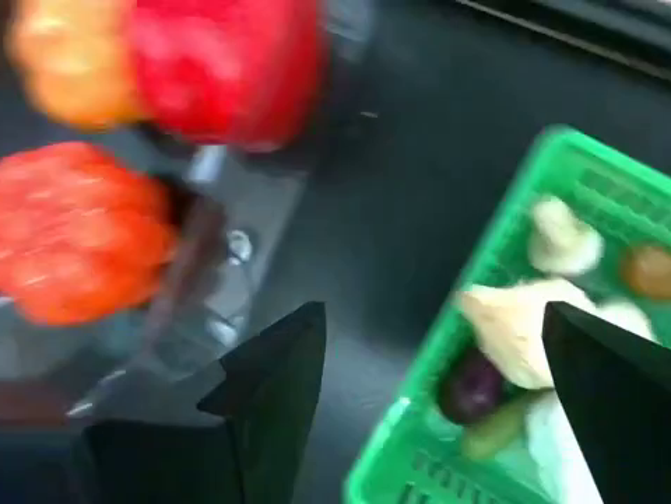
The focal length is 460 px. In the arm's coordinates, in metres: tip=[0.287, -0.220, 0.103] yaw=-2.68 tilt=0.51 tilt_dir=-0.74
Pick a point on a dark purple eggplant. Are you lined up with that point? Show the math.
Dark purple eggplant: pixel (474, 381)
Where the gripper would land: (462, 321)
Gap right in the picture ≈ 0.002 m
Gap up in the picture ≈ -0.025 m
Picture right, in the arm's axes = (cos(yaw), sin(yaw)) = (cos(-2.68), sin(-2.68)) = (-0.895, -0.445)
Picture up, in the arm's axes = (-sin(yaw), cos(yaw)) = (0.445, -0.895)
Move = gap right × picture right + gap up × picture up = 0.002 × (-0.895, -0.445) + (-0.025) × (0.445, -0.895) = (-0.013, 0.021) m
Goal = tip + move = (0.287, -0.220) + (-0.013, 0.021) = (0.274, -0.199) m
Length of the move = √((-0.013)² + 0.021²) = 0.025 m
Lined up (within 0.02 m)? 0.025 ≥ 0.02, so no
